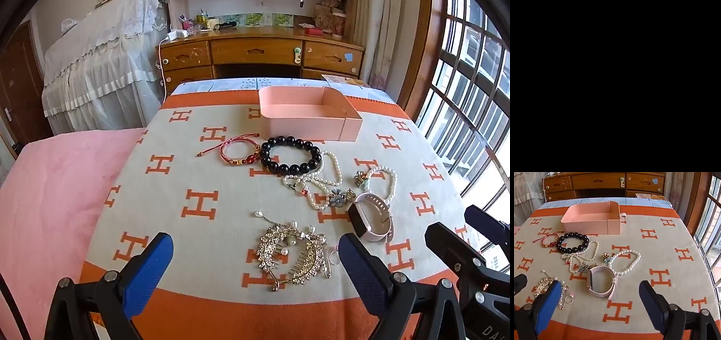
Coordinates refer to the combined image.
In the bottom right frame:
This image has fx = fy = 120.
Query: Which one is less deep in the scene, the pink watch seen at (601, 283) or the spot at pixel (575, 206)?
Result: The pink watch seen at (601, 283)
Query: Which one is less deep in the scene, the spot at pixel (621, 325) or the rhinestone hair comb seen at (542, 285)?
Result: The spot at pixel (621, 325)
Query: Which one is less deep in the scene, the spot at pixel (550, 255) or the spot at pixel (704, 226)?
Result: The spot at pixel (550, 255)
